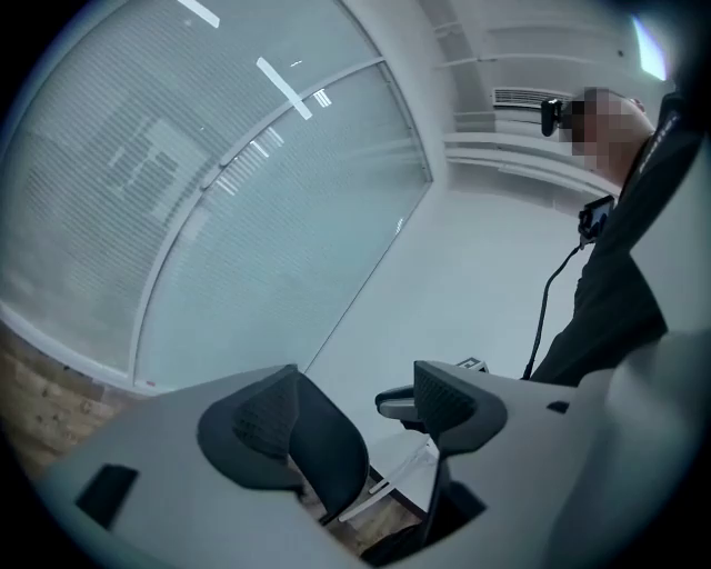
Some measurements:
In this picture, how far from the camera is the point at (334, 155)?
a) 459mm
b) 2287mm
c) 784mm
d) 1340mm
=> c
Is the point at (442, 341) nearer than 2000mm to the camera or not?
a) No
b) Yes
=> b
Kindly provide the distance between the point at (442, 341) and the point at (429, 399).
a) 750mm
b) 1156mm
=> b
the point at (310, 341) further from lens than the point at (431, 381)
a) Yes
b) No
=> a
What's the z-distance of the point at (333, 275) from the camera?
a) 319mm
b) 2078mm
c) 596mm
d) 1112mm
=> d
